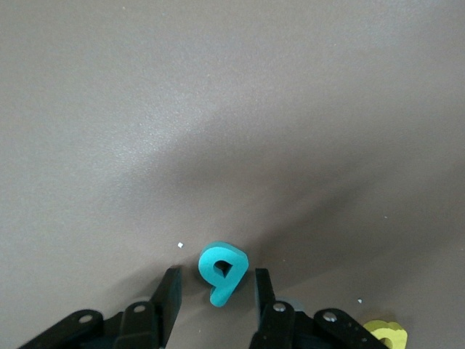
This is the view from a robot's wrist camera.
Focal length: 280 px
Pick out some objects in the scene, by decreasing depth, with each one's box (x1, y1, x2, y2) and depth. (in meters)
yellow foam number: [364, 320, 408, 349], 0.162 m
blue number nine: [198, 241, 248, 307], 0.158 m

